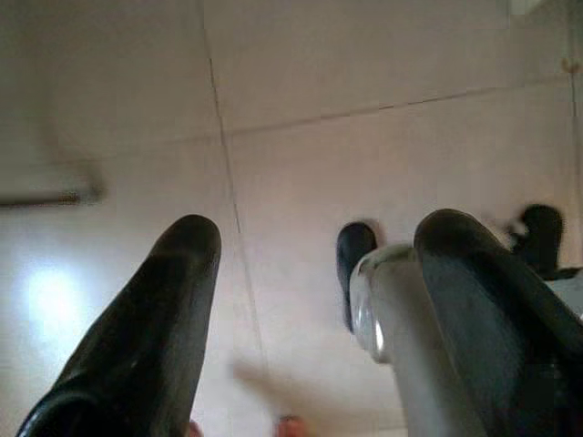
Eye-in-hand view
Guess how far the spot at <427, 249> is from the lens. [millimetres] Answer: 95 millimetres
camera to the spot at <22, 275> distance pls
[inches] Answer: 24.8 inches
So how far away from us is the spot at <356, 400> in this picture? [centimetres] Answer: 64.3 centimetres
